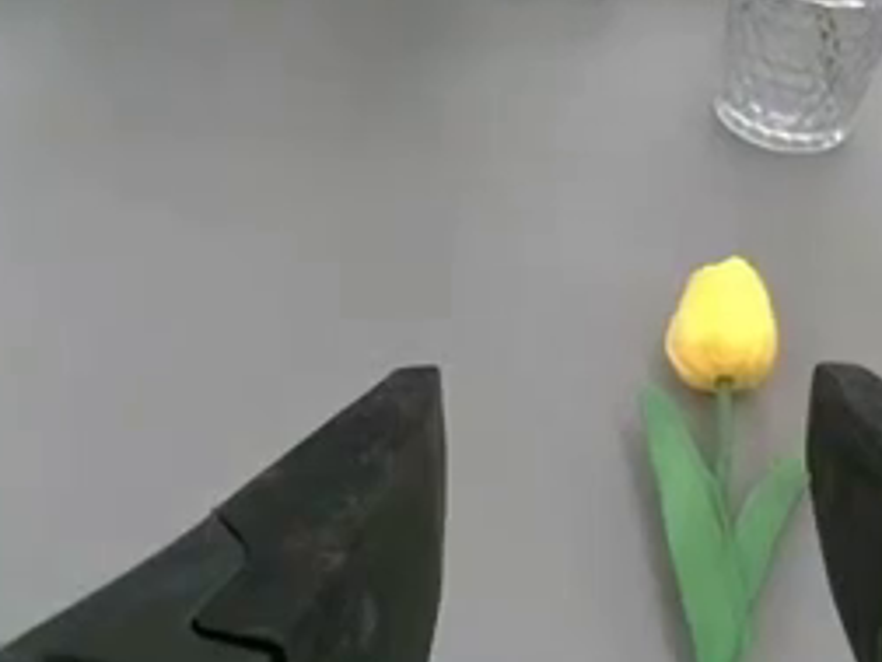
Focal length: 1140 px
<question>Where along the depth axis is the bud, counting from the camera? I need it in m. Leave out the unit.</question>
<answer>0.361</answer>
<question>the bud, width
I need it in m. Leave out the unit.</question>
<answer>0.033</answer>
